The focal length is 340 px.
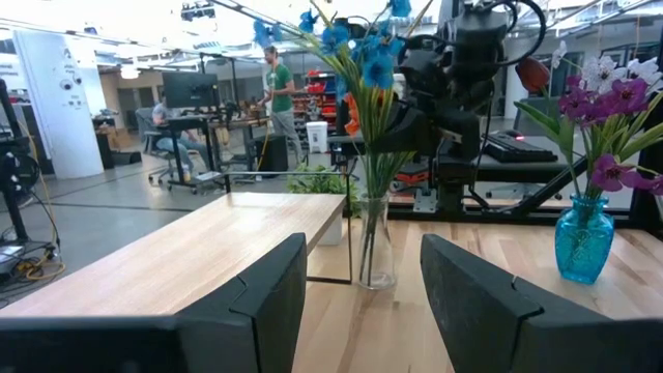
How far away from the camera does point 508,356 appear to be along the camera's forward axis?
62 mm

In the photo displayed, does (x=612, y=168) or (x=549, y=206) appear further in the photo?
(x=549, y=206)

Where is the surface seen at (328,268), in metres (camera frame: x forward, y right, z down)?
(0.562, -0.009, 0.133)

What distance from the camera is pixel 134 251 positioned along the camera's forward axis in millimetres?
341

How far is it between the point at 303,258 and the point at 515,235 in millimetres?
697

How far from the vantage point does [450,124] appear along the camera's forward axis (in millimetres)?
400

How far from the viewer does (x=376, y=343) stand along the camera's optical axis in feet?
1.300

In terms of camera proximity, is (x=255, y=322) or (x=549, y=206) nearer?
(x=255, y=322)

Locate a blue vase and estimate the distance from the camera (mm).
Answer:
(582,244), 490 mm

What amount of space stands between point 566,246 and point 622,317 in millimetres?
114

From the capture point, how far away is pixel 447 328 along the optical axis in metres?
0.087

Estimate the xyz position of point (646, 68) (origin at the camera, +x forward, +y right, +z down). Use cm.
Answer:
(40.2, 37.8, -14.6)

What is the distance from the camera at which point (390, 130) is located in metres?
0.432

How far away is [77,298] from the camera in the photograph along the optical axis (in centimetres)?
26.5

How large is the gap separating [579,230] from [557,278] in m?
0.085

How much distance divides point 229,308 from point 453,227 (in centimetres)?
72.9

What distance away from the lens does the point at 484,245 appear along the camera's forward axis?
64.2 centimetres

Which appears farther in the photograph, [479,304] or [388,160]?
[388,160]
